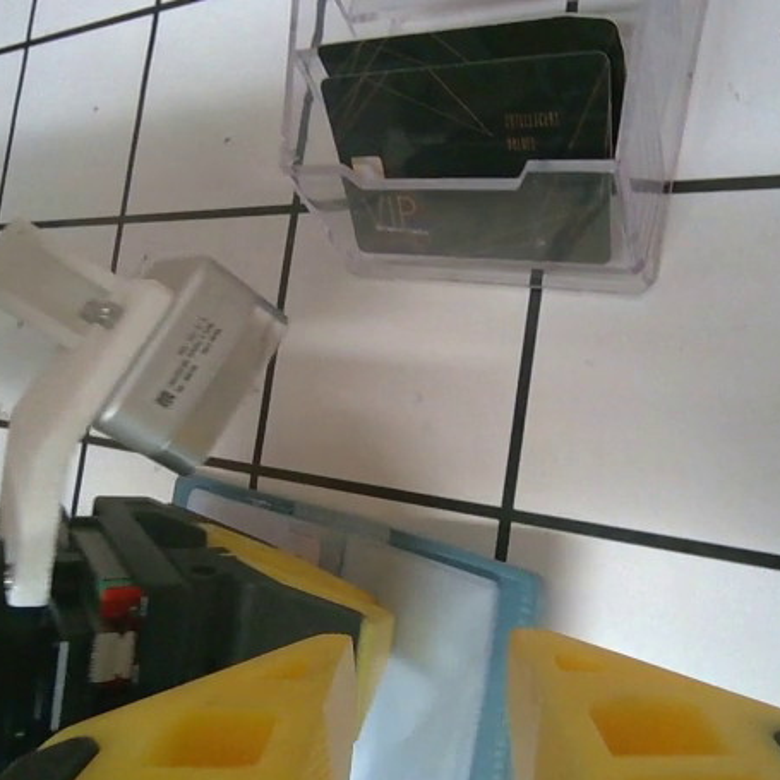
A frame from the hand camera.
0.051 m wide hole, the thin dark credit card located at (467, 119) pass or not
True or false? true
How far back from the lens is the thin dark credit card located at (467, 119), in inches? 7.1 in
